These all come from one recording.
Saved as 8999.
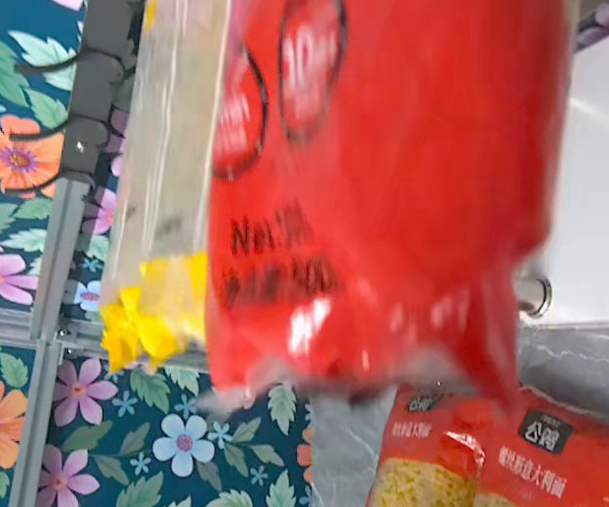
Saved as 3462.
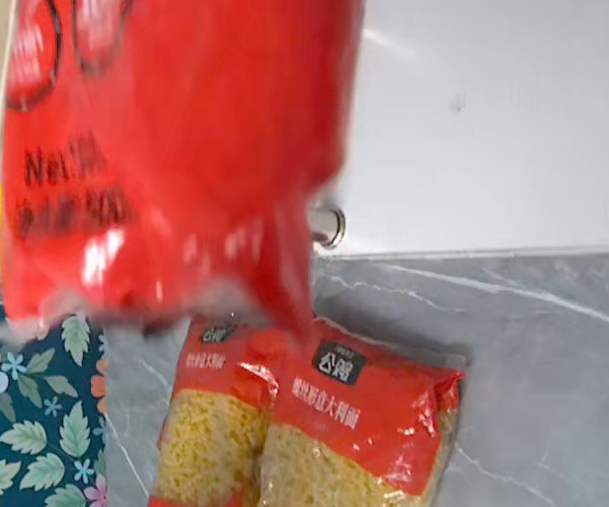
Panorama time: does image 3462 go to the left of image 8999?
No
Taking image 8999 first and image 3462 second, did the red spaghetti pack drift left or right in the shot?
Left
